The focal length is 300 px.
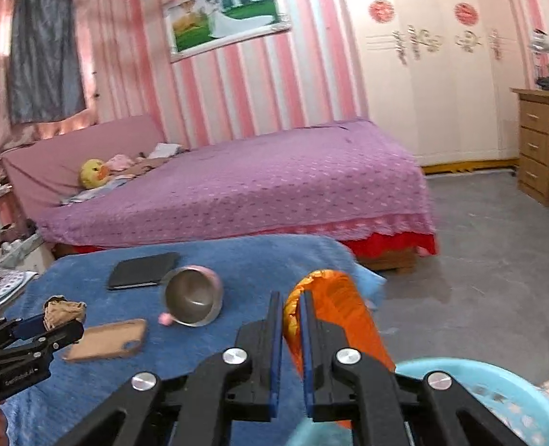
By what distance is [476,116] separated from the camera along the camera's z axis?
6.306ft

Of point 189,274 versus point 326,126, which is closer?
point 189,274

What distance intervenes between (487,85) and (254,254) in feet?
8.227

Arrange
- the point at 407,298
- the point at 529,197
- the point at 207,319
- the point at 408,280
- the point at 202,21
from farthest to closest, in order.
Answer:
the point at 202,21 → the point at 529,197 → the point at 408,280 → the point at 407,298 → the point at 207,319

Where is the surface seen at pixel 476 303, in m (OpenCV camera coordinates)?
(0.723, 0.295, 0.862)

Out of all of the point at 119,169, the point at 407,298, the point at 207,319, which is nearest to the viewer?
the point at 207,319

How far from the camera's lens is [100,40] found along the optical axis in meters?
2.193

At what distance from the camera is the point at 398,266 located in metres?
1.119

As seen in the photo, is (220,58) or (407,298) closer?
(407,298)

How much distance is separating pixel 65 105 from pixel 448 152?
3104 mm

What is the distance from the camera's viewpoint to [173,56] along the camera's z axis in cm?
273.0

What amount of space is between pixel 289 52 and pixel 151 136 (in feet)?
5.527

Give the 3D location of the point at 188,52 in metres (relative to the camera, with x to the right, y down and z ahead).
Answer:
(-0.931, -1.808, 2.689)

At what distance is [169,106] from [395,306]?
303.1 centimetres

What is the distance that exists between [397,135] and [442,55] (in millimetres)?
803

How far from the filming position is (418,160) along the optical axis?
2.198 meters

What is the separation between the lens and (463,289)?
953 mm

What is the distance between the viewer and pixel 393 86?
1998 mm

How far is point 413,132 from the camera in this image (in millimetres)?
2109

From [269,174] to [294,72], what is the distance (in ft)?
6.559

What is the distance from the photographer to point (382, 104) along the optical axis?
206.8 centimetres

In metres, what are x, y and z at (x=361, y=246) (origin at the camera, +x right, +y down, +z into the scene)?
(0.323, 0.087, 1.074)

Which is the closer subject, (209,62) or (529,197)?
(529,197)
